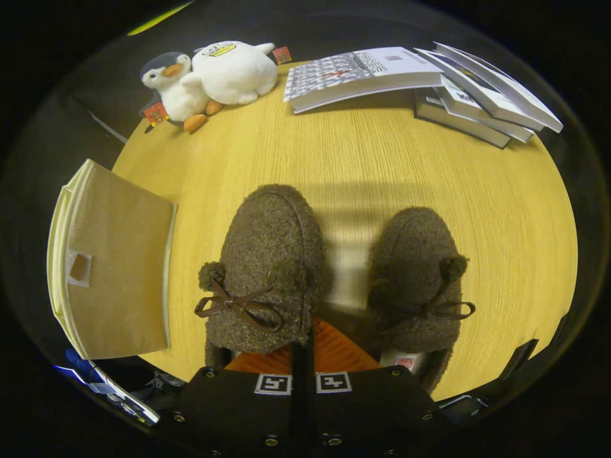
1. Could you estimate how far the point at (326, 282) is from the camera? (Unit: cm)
Maybe 20.6 centimetres.
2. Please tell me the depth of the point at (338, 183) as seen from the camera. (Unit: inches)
I'd say 9.5 inches.
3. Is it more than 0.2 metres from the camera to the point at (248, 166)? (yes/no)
yes
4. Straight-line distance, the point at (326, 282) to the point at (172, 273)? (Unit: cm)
Just about 22.5 centimetres.
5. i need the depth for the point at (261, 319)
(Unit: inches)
Its depth is about 3.9 inches.
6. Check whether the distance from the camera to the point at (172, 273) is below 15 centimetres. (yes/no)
no
